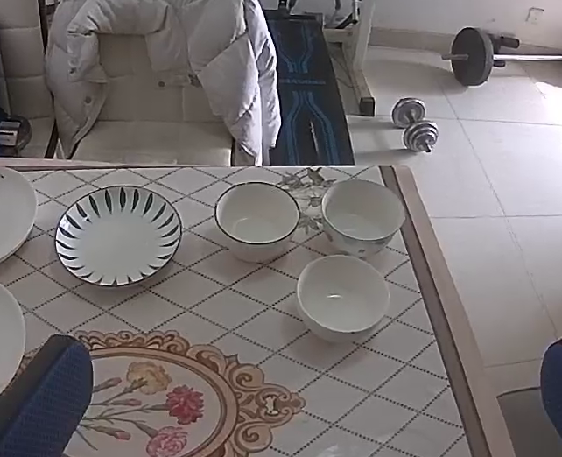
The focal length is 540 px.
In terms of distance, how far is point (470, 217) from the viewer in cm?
180.7

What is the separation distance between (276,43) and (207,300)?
162.4cm

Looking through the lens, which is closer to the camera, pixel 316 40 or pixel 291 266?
pixel 291 266

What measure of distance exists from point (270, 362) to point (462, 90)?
6.844 feet

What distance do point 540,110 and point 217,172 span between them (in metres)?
2.04

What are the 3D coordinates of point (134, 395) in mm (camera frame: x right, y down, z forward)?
(-168, 191, 582)

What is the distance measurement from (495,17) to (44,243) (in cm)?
252.2

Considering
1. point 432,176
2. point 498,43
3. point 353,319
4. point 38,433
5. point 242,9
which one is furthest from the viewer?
point 498,43

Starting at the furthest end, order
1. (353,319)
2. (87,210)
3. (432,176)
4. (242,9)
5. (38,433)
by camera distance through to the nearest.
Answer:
(432,176) > (242,9) > (87,210) > (353,319) > (38,433)

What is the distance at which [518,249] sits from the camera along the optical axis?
67.58 inches

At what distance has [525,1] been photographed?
2394mm

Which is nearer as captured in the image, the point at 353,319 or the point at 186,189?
the point at 353,319

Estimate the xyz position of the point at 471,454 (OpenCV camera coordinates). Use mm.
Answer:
(212, 263, 554)

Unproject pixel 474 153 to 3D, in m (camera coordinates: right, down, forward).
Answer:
(0.769, -0.291, 2.039)

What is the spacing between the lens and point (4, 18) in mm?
1159

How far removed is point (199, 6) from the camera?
1149mm

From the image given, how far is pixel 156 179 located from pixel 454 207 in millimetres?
1294

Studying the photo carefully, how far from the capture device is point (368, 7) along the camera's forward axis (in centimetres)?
211.6

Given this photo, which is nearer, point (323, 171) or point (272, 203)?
point (272, 203)

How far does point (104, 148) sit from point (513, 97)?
1.93m

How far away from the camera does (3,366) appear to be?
0.57 meters

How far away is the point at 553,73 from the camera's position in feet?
8.48

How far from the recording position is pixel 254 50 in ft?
3.98
